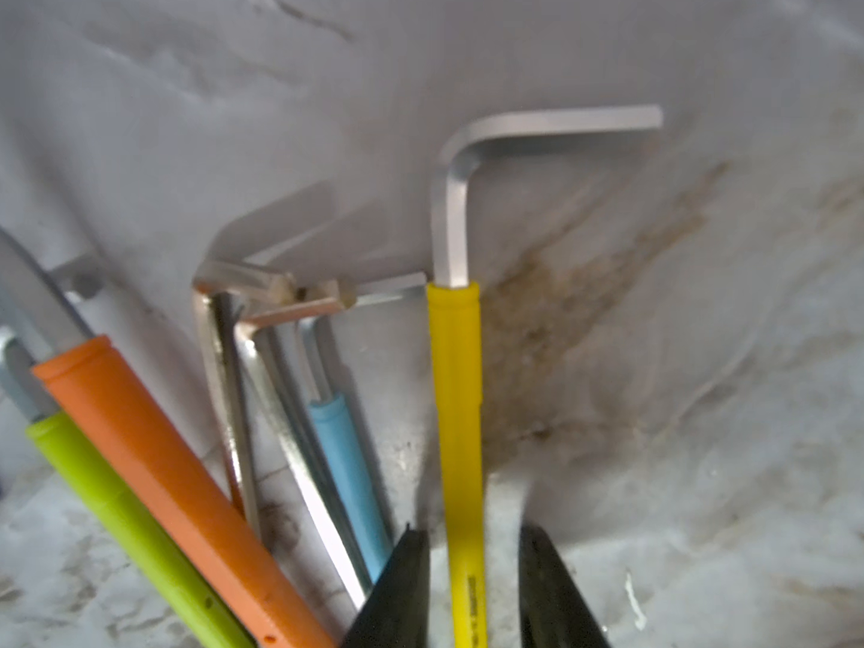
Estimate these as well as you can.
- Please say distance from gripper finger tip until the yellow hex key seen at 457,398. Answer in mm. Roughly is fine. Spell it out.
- forty-two millimetres
